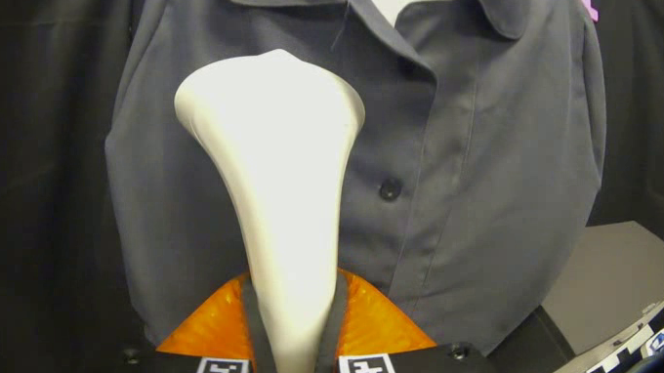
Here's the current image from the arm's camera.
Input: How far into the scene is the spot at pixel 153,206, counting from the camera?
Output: 19.5 centimeters
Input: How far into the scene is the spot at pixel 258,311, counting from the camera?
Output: 10.6 centimeters
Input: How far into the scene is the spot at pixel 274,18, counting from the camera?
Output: 16.5 centimeters
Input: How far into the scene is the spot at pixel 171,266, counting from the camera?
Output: 20.7 centimeters
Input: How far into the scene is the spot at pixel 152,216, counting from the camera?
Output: 19.6 centimeters
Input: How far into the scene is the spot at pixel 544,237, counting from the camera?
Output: 25.1 centimeters
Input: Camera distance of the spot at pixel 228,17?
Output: 16.2 centimeters
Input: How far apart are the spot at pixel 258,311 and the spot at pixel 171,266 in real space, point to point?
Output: 13.7 centimeters
